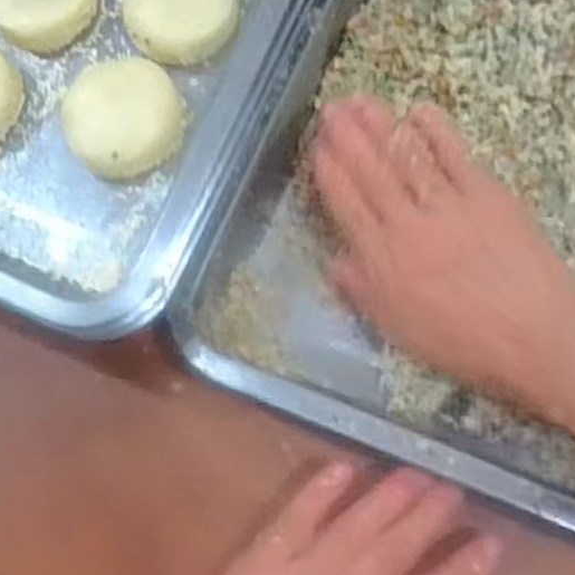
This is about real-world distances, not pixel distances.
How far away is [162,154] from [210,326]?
8.8 centimetres

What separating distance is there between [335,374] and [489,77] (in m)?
0.17

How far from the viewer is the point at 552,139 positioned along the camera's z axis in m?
0.37

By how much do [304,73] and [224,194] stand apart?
0.08 m

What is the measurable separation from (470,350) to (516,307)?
0.03 meters

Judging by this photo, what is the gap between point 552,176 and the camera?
37.0 cm

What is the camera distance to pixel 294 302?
1.307 ft

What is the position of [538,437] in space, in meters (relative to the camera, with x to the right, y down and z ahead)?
(0.115, 0.069, 0.375)

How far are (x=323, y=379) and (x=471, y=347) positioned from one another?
7.8 centimetres

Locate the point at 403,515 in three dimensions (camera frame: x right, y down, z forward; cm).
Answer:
(4.9, 9.8, 34.6)

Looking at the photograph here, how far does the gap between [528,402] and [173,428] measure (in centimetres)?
17.0

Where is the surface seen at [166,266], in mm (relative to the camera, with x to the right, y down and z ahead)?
(-58, -10, 363)

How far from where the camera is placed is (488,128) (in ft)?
1.31

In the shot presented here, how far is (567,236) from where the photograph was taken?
35.8 cm

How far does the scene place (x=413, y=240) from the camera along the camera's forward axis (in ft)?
1.15

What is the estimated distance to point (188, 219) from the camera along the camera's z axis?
371 mm

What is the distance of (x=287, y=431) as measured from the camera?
390 mm

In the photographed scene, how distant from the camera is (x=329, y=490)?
0.35 meters
